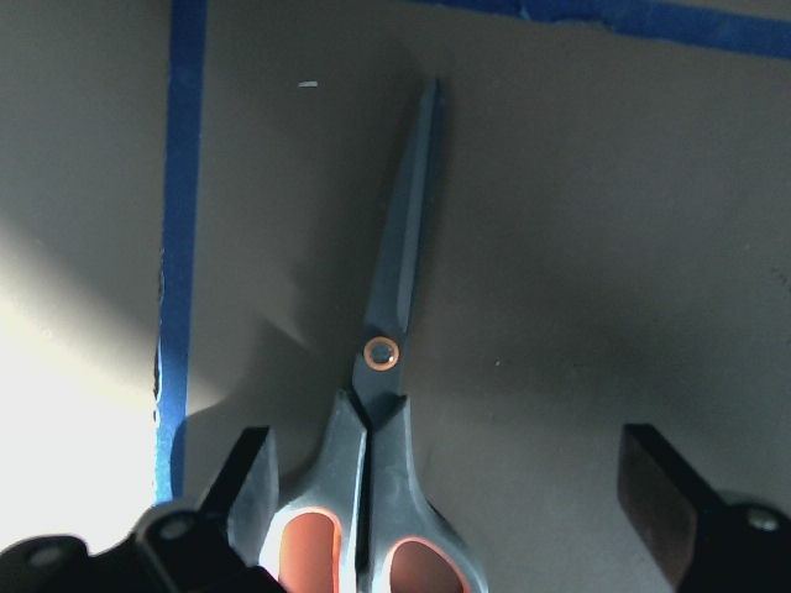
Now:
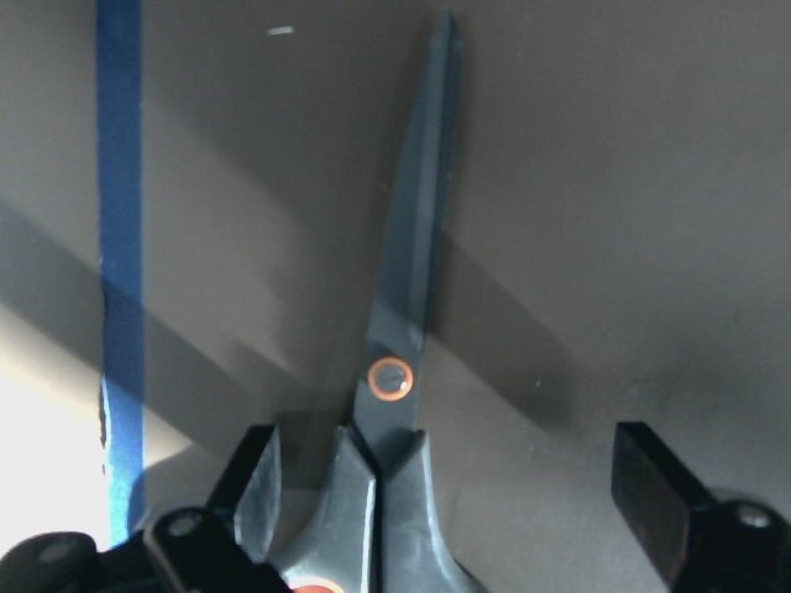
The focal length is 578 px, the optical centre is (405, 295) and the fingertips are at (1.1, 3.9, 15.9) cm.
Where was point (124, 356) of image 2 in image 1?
[175, 326]
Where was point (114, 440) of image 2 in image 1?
[164, 392]
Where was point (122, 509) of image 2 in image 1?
[167, 448]
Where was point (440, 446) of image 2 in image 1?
[419, 406]
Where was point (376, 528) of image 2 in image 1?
[366, 470]
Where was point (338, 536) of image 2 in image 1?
[335, 474]
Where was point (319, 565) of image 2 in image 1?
[320, 496]
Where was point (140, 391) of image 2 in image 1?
[186, 353]
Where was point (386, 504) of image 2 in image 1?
[374, 451]
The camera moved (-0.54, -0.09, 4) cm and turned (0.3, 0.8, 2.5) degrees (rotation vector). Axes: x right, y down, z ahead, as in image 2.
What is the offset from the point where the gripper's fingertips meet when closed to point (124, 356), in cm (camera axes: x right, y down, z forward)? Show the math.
In image 1: (175, 326)
Lens distortion: small
Without the rotation = (175, 326) rotated by (-0.3, -0.8, -2.5) degrees = (167, 339)
Parallax in x = 167 − 124 = 43 px
Pixels from centre = 167 − 405 = -238 px
Depth = (focal length × move right − pixels from centre × move ahead) ÷ parallax = (578 × (-0.54) − (-238) × 4) ÷ 43 = (-312.12 − (-952)) ÷ 43 = 639.88 ÷ 43 = 14.9 cm
Right of the camera = (x − centre x) × depth ÷ focal length = (124 − 405) × 14.9 ÷ 578 = -7.2 cm
Down from the camera = (y − centre y) × depth ÷ focal length = (356 − 295) × 14.9 ÷ 578 = 1.6 cm
Offset = (right, down, depth) − fingertips = (-7.2, 1.6, 14.9) − (1.1, 3.9, 15.9) = (-8.3, -2.3, -1.0) cm
Between the fingers? no
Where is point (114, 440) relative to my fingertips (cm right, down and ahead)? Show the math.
In image 1: (164, 392)
Lens distortion: small
Without the rotation = (164, 392) rotated by (-0.3, -0.8, -2.5) degrees = (159, 406)
Parallax in x = 159 − 114 = 45 px
Pixels from centre = 159 − 405 = -246 px
Depth = (focal length × move right − pixels from centre × move ahead) ÷ parallax = (578 × (-0.54) − (-246) × 4) ÷ 45 = (-312.12 − (-984)) ÷ 45 = 671.88 ÷ 45 = 14.9 cm
Right of the camera = (x − centre x) × depth ÷ focal length = (114 − 405) × 14.9 ÷ 578 = -7.5 cm
Down from the camera = (y − centre y) × depth ÷ focal length = (440 − 295) × 14.9 ÷ 578 = 3.7 cm
Offset = (right, down, depth) − fingertips = (-7.5, 3.7, 14.9) − (1.1, 3.9, 15.9) = (-8.6, -0.2, -1.0) cm
Between the fingers? no
